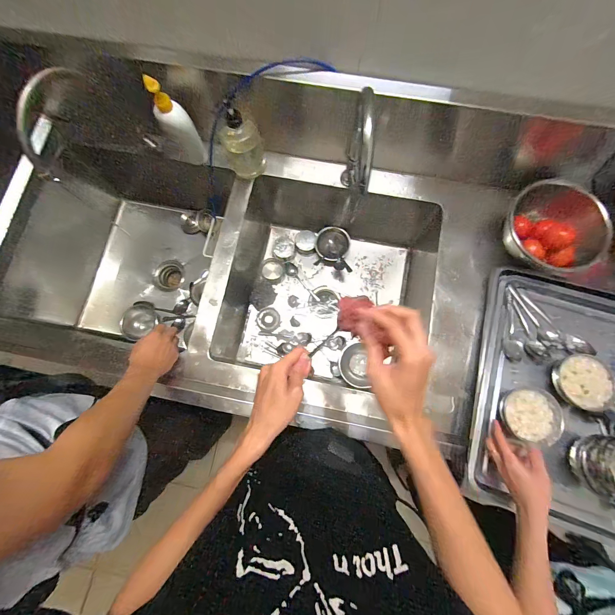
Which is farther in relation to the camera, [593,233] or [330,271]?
[330,271]

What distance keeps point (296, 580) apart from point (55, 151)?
1.196 meters

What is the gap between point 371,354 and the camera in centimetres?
36.1

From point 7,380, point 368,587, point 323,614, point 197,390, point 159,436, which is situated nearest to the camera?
point 323,614

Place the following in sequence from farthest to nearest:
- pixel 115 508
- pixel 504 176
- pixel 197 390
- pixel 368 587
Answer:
pixel 504 176, pixel 197 390, pixel 115 508, pixel 368 587

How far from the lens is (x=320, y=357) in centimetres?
96.4

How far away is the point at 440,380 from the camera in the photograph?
0.679 m

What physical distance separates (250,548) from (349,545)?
0.413 ft

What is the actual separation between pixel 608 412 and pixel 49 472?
3.065 feet

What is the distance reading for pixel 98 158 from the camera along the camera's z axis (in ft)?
3.237

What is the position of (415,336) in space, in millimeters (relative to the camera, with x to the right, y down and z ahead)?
(122, 33, 337)

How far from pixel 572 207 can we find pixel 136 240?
1.291 metres

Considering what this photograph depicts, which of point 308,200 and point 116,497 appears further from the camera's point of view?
point 308,200

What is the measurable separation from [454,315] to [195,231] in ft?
2.935

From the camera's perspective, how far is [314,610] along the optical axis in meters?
0.270

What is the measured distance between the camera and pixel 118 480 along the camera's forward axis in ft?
1.710

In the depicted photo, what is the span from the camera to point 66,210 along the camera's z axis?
96.6 centimetres

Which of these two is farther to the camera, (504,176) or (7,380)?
(7,380)

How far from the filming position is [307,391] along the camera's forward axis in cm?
96.8

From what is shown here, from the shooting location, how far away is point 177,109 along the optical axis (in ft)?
2.186

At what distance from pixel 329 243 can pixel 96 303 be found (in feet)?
2.757

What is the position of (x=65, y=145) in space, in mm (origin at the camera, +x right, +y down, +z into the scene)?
(-735, -493, 901)

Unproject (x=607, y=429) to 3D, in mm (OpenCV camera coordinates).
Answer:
(610, 247, 604)
